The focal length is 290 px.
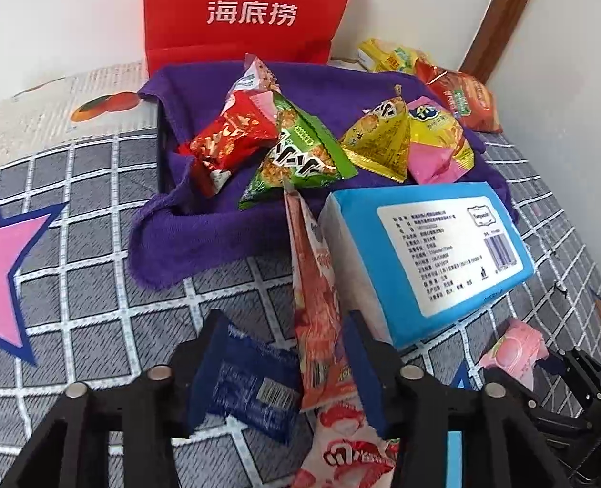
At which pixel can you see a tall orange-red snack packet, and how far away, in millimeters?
[318,320], 139 millimeters

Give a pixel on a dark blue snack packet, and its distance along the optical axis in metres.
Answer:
(253, 387), 0.126 metres

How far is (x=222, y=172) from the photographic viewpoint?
19.6 cm

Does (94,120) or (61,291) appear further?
(94,120)

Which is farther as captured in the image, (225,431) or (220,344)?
(225,431)

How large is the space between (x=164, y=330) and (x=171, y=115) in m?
0.165

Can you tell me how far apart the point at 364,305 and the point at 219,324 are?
69 millimetres

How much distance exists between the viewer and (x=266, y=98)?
209mm

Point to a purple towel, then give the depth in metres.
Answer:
[179,239], 0.147 metres

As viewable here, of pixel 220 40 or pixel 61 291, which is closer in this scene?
pixel 61 291

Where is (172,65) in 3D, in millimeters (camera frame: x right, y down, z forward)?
(-125, -177, 231)

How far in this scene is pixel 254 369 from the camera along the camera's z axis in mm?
131

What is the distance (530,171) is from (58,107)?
719 millimetres

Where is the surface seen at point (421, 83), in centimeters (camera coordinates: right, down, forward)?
(16.9, -21.8, 33.3)

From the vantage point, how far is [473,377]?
174mm

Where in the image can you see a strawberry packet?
[347,458]

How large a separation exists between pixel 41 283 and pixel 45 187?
87 millimetres

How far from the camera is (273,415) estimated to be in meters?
0.125

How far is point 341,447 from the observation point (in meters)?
0.122

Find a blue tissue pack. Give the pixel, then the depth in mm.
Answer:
(423, 244), 148 mm

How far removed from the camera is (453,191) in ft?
0.595

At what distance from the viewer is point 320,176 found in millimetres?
152
